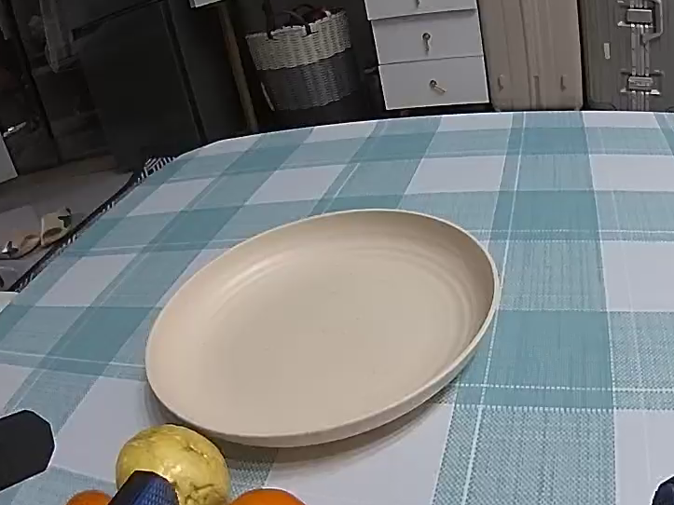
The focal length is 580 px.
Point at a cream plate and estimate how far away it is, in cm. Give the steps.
Pixel: (328, 323)
Edge pixels: (151, 386), (496, 271)
Apparent size = sqrt((496 - 151)^2 + (386 - 271)^2) = 364 px
Actual size ≈ 19.3 cm
Distance from the camera = focal length * actual size / apparent size = 580 * 19.3 / 364 = 30.8 cm
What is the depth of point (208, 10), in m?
1.857
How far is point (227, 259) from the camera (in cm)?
36.5
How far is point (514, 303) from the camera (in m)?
0.321
